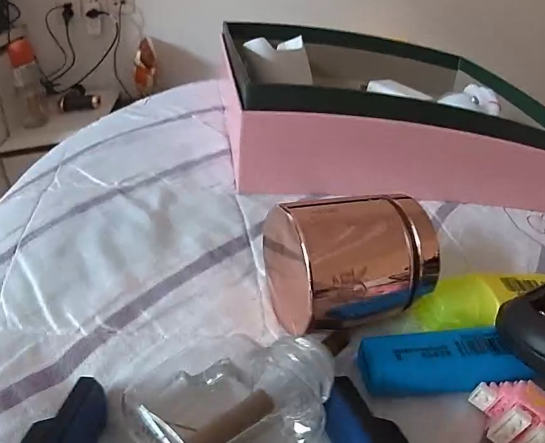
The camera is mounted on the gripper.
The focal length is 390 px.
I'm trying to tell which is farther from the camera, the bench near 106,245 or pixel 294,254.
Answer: The bench near 106,245
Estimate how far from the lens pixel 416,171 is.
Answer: 21 cm
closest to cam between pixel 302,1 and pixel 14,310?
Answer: Pixel 14,310
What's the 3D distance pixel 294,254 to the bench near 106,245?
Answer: 9 cm
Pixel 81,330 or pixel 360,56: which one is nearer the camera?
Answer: Pixel 81,330
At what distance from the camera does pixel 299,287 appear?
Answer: 12 cm
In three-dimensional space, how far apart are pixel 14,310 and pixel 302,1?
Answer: 129 cm
